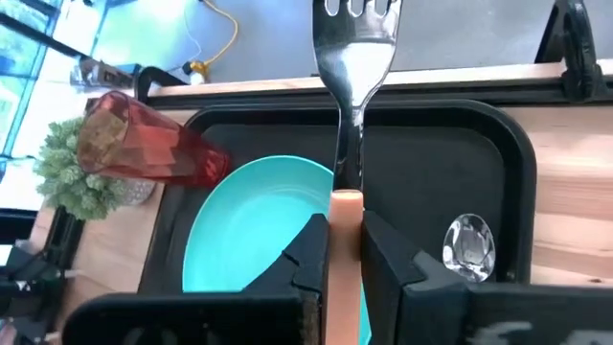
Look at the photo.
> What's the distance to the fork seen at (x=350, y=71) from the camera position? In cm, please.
~10.6 cm.
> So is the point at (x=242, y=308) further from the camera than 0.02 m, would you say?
Yep.
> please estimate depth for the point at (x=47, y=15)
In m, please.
~2.982 m.
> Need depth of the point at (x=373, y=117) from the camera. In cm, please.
~34.6 cm.
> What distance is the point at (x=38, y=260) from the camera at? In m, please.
~0.564 m.
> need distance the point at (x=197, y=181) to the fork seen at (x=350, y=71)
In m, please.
~0.351 m.
